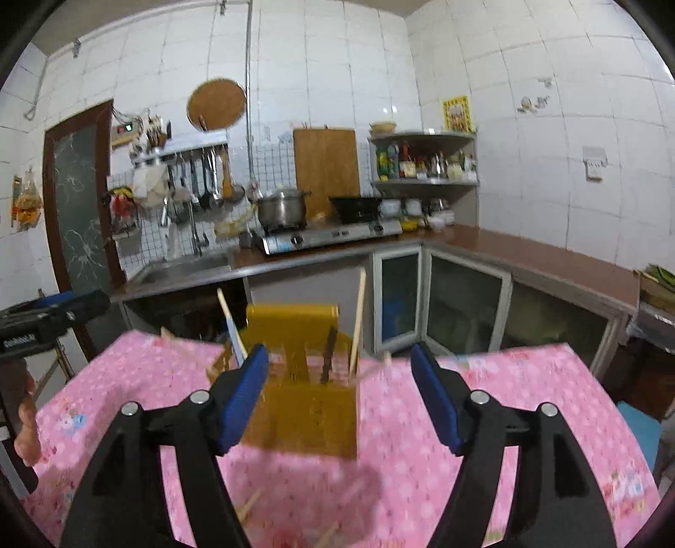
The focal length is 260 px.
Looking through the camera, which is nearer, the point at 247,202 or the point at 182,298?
the point at 182,298

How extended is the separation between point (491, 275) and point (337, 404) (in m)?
0.988

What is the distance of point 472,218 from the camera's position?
159.0 cm

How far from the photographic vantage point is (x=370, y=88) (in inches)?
60.38

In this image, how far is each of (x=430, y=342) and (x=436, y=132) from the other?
4.241 ft

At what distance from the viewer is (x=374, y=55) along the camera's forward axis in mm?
1452

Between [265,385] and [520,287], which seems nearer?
[265,385]

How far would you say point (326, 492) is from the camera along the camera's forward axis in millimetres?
208

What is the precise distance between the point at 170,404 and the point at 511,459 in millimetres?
496

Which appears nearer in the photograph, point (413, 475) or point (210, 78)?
point (413, 475)

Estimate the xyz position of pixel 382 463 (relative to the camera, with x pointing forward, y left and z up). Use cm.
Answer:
(24.2, -5.2, -21.5)

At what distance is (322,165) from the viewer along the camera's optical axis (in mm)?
1555

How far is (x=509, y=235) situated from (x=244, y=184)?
1.617 m

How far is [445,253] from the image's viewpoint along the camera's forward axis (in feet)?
3.879

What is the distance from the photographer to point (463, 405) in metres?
0.071

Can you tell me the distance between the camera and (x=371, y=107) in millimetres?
1586

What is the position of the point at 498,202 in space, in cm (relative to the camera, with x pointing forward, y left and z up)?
(137.7, -101.8, 47.1)

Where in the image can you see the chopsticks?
(249, 508)

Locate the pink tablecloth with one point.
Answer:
(527, 380)
